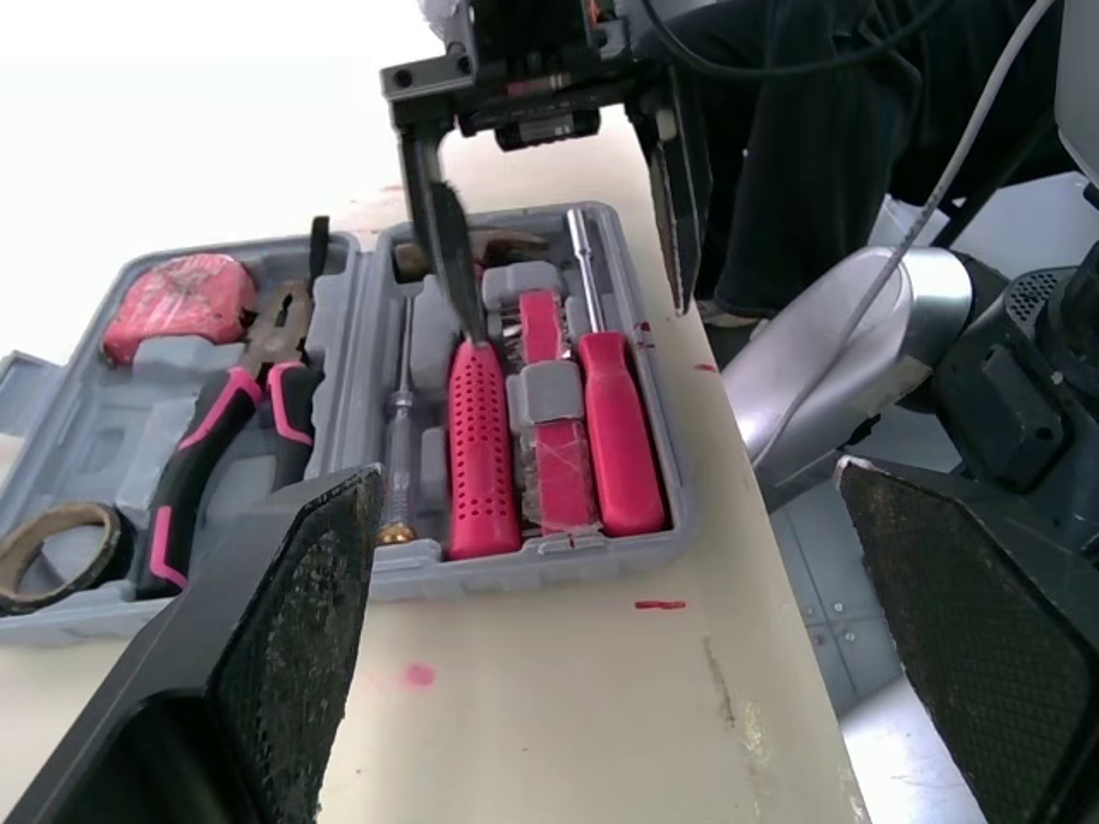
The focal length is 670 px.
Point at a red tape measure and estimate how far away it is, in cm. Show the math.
Position in the image: (170, 308)
Endpoints: (110, 319), (254, 289)
Size in pixels = √((254 − 110)² + (319 − 289)²) = 147 px
True size ≈ 6.3 cm
Distance from the camera = focal length × true size / size in pixels = 670 × 6.3 / 147 = 28.7 cm
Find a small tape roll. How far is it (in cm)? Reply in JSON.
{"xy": [54, 558], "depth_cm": 22.5}
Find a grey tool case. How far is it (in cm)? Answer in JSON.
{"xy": [531, 555], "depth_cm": 21.0}
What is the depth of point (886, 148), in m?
0.803
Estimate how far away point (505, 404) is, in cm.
26.1
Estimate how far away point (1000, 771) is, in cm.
6.9
